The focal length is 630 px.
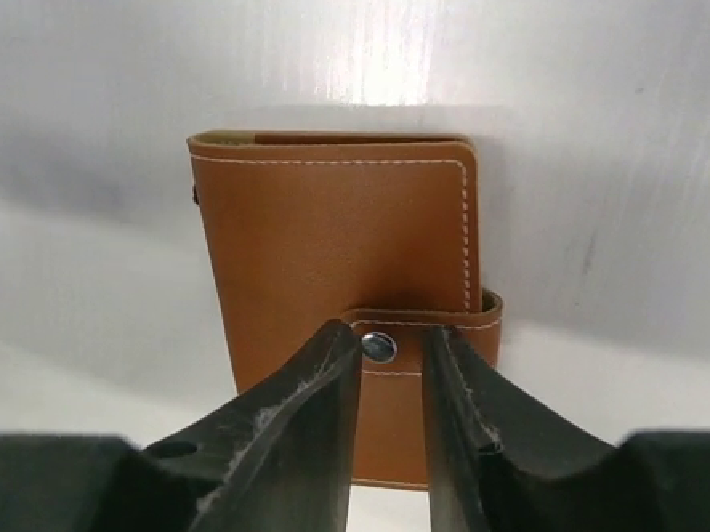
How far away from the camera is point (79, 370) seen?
235 millimetres

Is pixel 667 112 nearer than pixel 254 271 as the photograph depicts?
Yes

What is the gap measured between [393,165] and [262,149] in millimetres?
33

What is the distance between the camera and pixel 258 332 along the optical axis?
183 mm

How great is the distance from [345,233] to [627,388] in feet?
0.319

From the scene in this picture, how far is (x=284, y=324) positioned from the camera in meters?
0.179

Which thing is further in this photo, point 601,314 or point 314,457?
point 601,314

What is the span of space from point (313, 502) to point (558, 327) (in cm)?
10.8

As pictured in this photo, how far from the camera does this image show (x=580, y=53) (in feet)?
0.471

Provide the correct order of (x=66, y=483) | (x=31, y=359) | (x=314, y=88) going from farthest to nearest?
(x=31, y=359) → (x=314, y=88) → (x=66, y=483)

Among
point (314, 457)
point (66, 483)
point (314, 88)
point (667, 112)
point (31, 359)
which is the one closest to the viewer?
point (66, 483)

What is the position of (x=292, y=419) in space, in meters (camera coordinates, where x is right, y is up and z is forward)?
(-0.008, -0.020, 0.085)

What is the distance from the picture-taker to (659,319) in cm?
16.8

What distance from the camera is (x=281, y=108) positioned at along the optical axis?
169 millimetres

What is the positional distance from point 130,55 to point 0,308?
0.111m

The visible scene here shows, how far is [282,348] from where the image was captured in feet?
0.600

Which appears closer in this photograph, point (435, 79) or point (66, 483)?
point (66, 483)

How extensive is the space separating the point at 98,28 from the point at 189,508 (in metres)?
0.161

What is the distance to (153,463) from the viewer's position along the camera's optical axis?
0.040m

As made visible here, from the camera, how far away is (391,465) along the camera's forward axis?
0.618 ft

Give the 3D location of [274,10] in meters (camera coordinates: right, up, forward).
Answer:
(-0.020, 0.064, 0.158)

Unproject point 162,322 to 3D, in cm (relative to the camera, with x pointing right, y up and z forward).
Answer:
(-6.3, -1.9, 21.4)

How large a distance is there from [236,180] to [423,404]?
77mm
